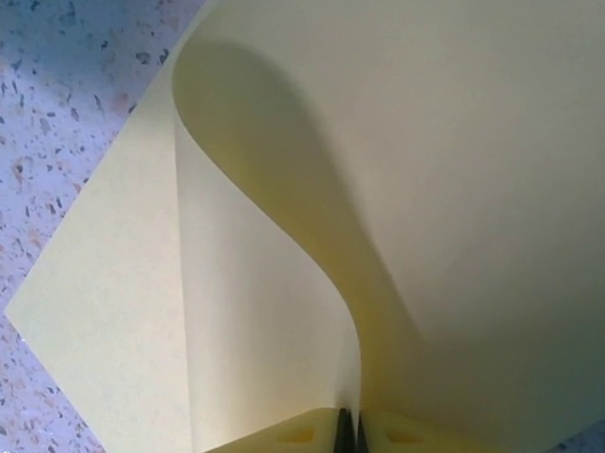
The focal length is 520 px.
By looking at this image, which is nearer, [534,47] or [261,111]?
[534,47]

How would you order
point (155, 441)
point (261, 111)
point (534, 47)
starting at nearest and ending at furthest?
point (534, 47)
point (261, 111)
point (155, 441)

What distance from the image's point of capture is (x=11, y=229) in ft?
0.441

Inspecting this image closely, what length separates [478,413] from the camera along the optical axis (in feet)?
0.280

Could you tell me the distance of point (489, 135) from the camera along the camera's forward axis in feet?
0.255

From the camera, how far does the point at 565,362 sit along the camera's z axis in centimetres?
7.8

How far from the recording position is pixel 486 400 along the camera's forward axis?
3.32 inches

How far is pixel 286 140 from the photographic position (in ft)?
0.305

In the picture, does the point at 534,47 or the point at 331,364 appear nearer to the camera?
the point at 534,47

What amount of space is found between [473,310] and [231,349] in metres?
0.050

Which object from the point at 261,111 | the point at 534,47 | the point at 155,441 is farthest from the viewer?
the point at 155,441

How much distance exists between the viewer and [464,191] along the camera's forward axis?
8.1 cm

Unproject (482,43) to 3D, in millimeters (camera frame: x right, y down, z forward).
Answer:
(27, -27, 76)

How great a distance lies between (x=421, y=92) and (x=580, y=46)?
0.91 inches

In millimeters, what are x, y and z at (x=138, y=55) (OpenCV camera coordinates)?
(-32, -34, 106)

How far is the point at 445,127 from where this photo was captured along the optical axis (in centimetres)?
8.1

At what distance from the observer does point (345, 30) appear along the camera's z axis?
8.5 centimetres

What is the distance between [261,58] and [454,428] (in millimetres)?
73

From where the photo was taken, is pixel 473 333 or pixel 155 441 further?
pixel 155 441

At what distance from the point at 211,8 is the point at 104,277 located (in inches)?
2.52

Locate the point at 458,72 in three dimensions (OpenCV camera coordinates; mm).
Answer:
(24, -23, 78)

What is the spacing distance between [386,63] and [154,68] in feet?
0.156

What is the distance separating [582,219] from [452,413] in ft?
0.129
